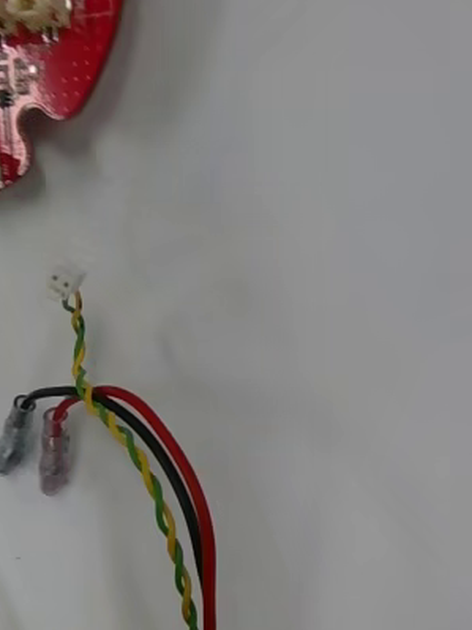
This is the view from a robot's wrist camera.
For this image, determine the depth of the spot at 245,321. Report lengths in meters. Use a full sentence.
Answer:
The spot at 245,321 lies at roughly 0.134 meters from the camera.
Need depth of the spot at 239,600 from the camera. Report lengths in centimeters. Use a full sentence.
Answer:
The spot at 239,600 has a depth from the camera of 14.2 centimeters.
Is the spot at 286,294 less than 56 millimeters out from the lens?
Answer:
No
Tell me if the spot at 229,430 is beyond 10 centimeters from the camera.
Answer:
Yes
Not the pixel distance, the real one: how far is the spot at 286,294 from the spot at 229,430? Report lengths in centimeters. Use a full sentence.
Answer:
The distance from the spot at 286,294 to the spot at 229,430 is 3.2 centimeters.
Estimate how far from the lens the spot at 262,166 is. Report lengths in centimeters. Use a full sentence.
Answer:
The spot at 262,166 has a depth from the camera of 13.0 centimeters.
